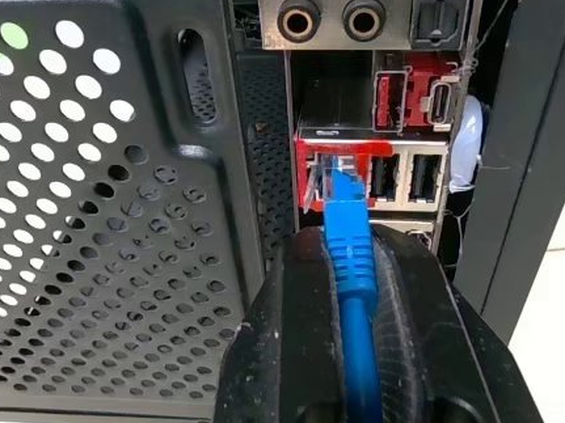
Distance of the point at 382,106 from the lens? Spell it out.
Answer: eleven centimetres
What's the z-distance of the point at 521,210 from the camera? Spell it out.
Answer: twelve centimetres
If you measured from the camera, would the point at 39,350 or the point at 95,185 be closer?
Answer: the point at 95,185
Estimate depth: the point at 490,204. Spell it out.
Answer: twelve centimetres
Along the viewing direction, how far away is the point at 230,72? Spell it out.
Answer: ten centimetres
Camera-to-point at 295,118 range? Spell it out.
Answer: twelve centimetres
What's the straight distance from the point at 39,350 over to the point at 295,118? Spell it out.
Answer: twelve centimetres
Can you measure the point at 230,72 to the point at 521,210? Spell it out.
Answer: seven centimetres
